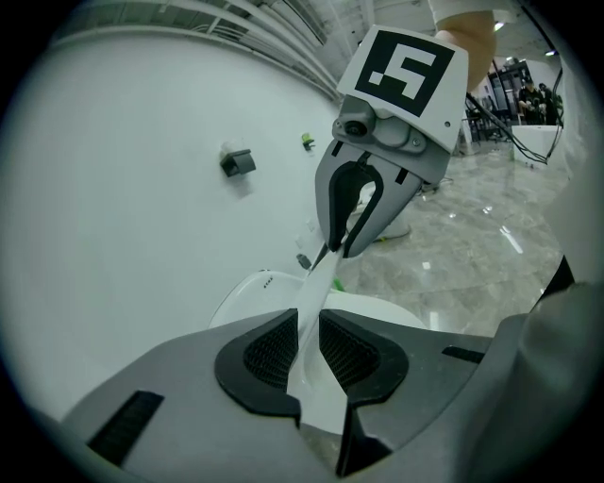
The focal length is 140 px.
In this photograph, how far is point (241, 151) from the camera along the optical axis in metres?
0.690

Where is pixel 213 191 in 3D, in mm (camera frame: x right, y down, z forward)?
(-478, -250, 646)

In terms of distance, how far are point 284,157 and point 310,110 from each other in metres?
1.537

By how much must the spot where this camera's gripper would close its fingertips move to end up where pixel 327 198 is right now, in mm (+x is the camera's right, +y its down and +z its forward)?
(14, -97, 35)

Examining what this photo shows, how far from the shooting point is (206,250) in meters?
0.588

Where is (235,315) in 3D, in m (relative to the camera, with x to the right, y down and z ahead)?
(-0.206, 0.221, 0.365)

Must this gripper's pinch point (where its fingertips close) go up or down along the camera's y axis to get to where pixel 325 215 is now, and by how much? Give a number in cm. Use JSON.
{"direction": "up", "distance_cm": 8.0}

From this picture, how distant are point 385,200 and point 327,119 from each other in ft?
11.307

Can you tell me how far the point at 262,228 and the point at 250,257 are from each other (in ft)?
0.658

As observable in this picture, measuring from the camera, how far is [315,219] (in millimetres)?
1413

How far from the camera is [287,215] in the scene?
3.566ft

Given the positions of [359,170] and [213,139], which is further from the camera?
[213,139]

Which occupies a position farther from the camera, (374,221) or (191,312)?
(191,312)

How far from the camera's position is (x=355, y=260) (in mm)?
1167

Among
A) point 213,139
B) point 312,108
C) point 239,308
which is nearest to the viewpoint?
point 239,308

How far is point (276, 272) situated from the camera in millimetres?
508

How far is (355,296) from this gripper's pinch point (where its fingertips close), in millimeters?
359

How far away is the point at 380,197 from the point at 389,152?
1.53 inches

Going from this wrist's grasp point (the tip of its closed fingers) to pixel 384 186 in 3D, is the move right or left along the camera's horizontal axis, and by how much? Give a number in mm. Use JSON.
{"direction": "right", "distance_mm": 58}

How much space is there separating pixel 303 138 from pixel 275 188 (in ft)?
3.099

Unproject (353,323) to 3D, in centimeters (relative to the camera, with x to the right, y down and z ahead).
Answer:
(2.9, 5.1, 7.8)

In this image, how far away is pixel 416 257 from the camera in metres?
0.868

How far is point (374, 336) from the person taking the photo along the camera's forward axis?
6.1 cm

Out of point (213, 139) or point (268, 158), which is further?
point (268, 158)

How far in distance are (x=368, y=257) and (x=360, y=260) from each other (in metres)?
0.077

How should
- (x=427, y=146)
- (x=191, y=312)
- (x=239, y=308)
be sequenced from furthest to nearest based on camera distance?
(x=191, y=312) → (x=239, y=308) → (x=427, y=146)

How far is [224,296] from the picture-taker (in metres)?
0.619
